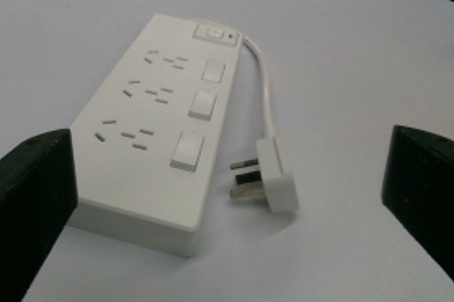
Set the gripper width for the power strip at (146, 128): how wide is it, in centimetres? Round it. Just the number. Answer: 8
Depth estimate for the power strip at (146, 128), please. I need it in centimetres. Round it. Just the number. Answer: 21
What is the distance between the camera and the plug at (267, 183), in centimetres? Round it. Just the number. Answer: 19
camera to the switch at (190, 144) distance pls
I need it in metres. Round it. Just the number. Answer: 0.20
